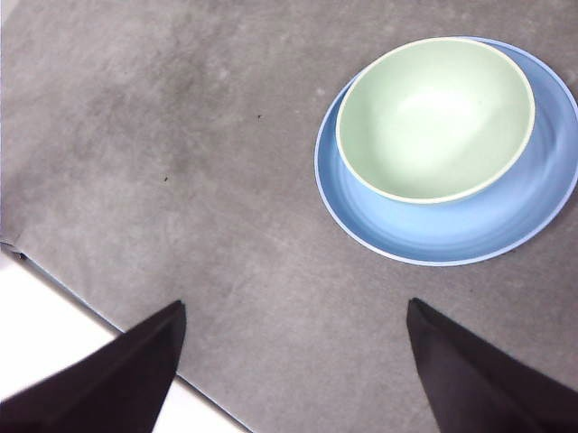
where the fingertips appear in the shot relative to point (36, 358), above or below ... above
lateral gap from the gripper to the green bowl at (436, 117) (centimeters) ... 12.4 to the right
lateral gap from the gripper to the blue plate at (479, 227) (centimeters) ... 14.1 to the right
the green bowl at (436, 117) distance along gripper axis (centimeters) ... 26.5
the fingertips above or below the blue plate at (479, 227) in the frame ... below
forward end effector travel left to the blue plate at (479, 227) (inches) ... 7.4
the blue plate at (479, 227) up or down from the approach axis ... down
